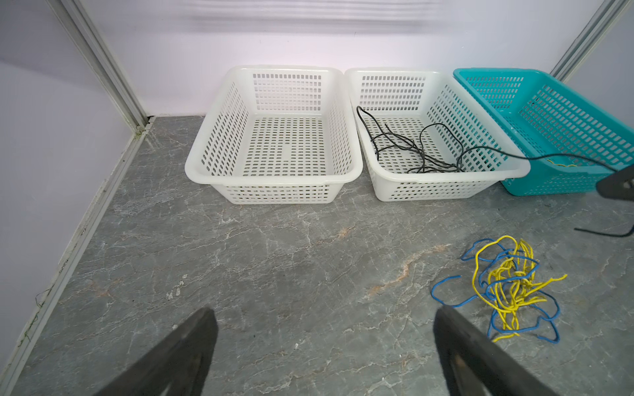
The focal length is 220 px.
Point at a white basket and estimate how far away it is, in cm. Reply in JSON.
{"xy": [276, 150], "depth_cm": 50.1}
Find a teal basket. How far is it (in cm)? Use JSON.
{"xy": [551, 121], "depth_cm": 55.8}
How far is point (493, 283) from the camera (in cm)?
32.0
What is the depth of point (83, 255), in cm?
35.0
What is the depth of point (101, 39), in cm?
46.4
